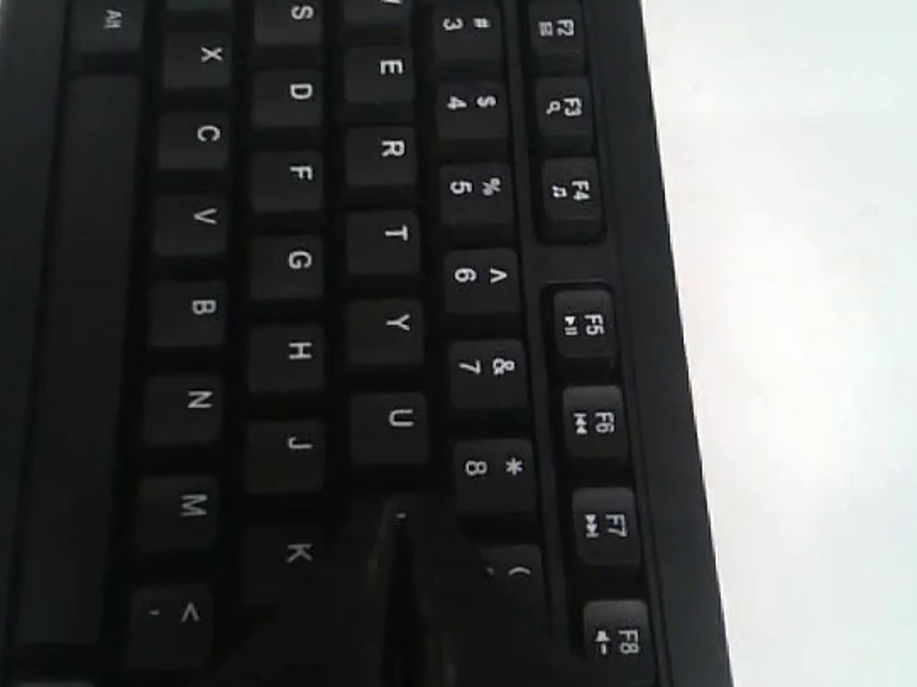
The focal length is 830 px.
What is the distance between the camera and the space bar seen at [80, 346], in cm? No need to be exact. I'd say 16 cm.
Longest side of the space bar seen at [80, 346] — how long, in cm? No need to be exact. Approximately 11 cm.
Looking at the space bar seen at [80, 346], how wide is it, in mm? About 17 mm across.
